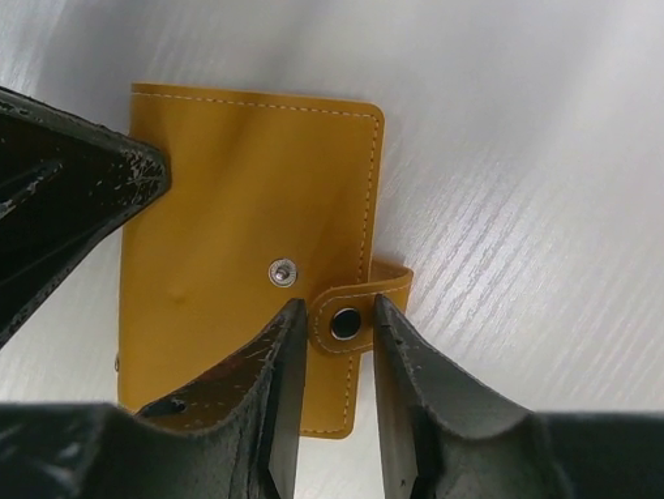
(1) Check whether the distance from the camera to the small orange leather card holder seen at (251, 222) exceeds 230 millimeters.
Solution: no
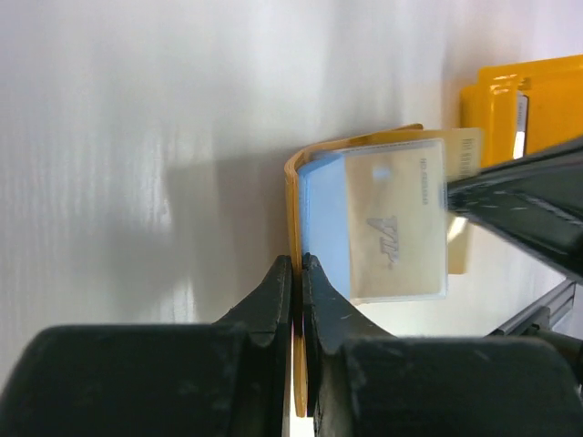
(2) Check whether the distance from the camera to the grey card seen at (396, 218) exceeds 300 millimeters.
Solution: no
